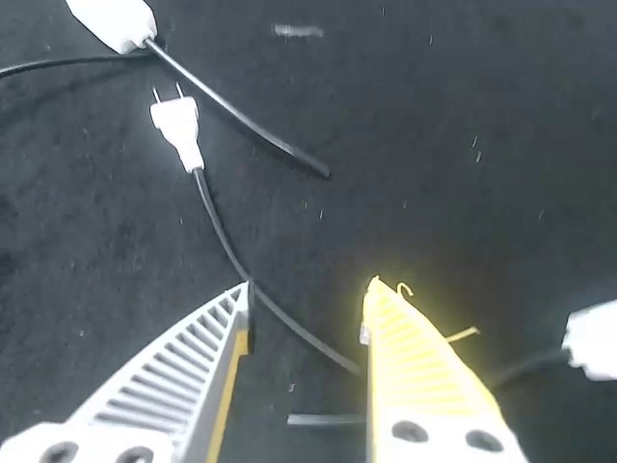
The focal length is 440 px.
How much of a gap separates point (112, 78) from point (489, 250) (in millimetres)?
220

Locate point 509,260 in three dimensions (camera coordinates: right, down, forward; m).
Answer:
(0.106, 0.018, 0.220)

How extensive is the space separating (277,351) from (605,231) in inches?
7.17

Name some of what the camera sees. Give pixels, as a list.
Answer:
- black cable (226, 244)

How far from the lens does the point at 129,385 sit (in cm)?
8.3

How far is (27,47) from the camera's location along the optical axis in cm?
24.6

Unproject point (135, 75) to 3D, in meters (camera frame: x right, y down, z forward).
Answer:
(-0.090, -0.083, 0.245)

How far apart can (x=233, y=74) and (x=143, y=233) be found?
10.7cm

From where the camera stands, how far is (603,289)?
21.7 cm

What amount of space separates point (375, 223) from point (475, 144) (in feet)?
0.259

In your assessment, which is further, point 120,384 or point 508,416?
point 508,416

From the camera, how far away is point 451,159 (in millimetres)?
242

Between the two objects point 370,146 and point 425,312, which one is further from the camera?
point 370,146

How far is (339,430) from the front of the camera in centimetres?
18.3

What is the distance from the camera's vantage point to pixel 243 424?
18.1 cm

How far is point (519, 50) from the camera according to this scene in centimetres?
27.9

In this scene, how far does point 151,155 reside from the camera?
0.739 ft

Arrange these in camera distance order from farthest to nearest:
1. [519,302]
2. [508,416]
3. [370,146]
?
1. [370,146]
2. [519,302]
3. [508,416]
